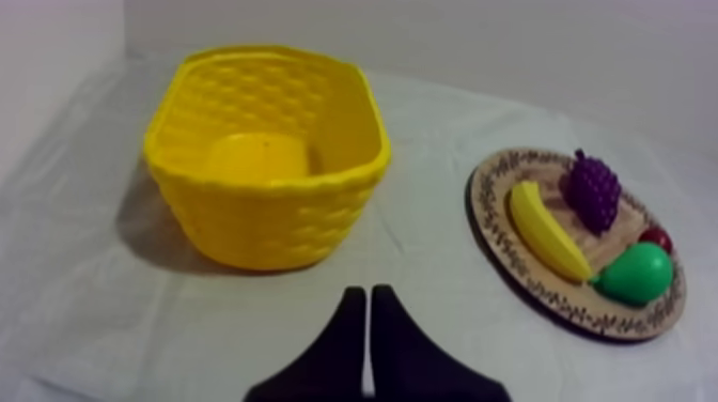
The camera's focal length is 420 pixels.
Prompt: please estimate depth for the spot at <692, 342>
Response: 32.6 cm

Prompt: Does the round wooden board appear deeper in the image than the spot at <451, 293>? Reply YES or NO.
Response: YES

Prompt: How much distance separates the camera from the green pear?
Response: 34.4 cm

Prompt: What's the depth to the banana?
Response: 39.6 cm

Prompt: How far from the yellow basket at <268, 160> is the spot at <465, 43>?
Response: 39.9 cm

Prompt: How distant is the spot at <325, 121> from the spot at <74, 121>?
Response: 34.2 cm

